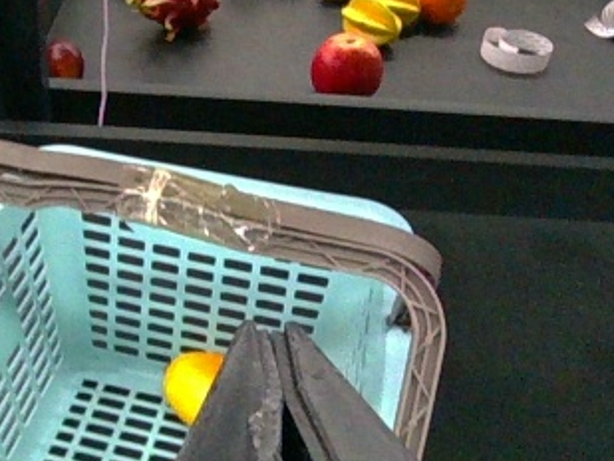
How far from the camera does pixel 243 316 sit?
60.9 centimetres

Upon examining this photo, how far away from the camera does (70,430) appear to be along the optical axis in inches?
23.40

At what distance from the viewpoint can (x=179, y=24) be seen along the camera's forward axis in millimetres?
1171

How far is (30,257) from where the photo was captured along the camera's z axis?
55.7 cm

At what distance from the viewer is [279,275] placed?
0.59 metres

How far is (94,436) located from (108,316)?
9.3 centimetres

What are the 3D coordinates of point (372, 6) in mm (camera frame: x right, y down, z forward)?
(98, -343, 1233)

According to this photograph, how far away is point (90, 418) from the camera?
1.986 feet

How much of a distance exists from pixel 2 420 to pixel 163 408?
132 mm

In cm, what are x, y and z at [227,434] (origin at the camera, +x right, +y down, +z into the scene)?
(-0.8, 1.9, 7.5)

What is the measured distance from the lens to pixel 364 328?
51.9cm

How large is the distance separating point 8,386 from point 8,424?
0.03 m

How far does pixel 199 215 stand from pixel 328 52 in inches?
30.21

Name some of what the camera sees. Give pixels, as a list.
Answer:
- mango (195,384)

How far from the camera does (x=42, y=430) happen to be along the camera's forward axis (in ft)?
1.93
